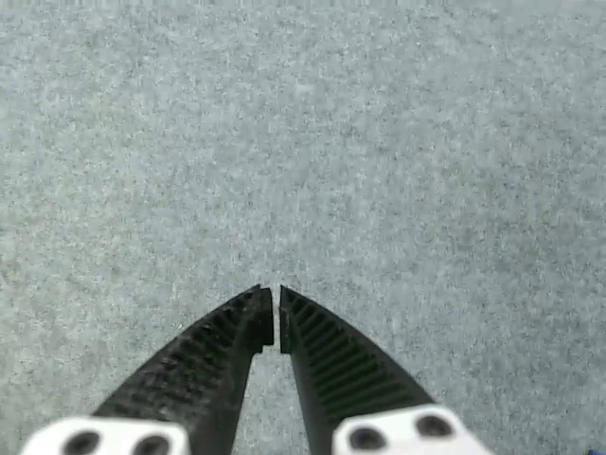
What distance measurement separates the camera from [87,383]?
32.2 centimetres

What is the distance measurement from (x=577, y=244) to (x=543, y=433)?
0.470 ft

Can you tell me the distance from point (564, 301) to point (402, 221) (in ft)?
0.438

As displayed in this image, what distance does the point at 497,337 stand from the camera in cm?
32.3

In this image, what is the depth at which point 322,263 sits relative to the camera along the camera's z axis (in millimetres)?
333

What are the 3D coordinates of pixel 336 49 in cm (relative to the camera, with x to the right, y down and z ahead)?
(3.3, -14.5, 36.2)

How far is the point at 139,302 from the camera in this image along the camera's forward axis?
331 millimetres

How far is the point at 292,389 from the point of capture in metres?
0.316

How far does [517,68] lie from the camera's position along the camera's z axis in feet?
1.171

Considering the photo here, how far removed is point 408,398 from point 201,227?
275mm

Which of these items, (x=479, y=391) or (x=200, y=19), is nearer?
(x=479, y=391)

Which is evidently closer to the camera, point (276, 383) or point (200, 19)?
point (276, 383)

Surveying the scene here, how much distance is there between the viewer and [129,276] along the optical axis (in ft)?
1.098

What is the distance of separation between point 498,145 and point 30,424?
41.8cm

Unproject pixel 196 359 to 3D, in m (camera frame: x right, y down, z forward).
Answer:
(-0.022, 0.031, 0.096)

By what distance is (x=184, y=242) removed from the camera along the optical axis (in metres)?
0.338

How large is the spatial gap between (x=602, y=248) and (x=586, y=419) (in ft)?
0.419

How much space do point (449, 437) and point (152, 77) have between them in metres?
0.362

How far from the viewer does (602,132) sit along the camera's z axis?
1.139 feet

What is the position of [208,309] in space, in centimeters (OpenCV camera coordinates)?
(-6.8, 6.7, 32.9)
